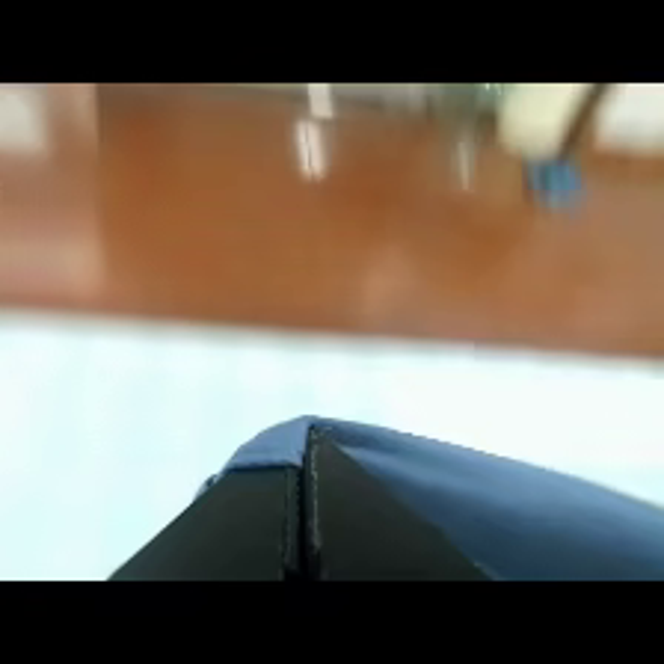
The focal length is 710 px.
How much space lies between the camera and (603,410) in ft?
2.671

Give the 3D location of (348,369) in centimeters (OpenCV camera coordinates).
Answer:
(4.3, 2.8, 79.0)

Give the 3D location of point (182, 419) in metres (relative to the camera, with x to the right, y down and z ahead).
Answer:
(-0.125, 0.075, 0.700)

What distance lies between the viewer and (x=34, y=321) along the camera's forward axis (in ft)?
2.462

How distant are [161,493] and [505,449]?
0.359 m

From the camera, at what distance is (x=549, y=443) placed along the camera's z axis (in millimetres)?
767

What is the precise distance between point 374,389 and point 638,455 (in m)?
0.297

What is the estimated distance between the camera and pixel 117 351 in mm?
746

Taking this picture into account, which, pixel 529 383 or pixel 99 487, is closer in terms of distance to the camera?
pixel 99 487

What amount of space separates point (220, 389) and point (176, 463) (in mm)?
102

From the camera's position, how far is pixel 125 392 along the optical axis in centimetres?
71.3

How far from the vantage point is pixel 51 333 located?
74.4cm

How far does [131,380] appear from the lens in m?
0.725

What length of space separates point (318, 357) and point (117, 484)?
0.863ft

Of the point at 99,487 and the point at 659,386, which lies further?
the point at 659,386

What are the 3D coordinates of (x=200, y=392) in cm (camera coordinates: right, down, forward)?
(-11.2, 5.0, 72.9)

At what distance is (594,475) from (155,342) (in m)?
0.486

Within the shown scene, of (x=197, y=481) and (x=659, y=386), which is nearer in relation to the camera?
(x=197, y=481)

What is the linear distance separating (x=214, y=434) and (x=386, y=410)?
0.186 meters

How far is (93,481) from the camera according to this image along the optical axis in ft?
2.109

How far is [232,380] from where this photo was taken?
0.749m
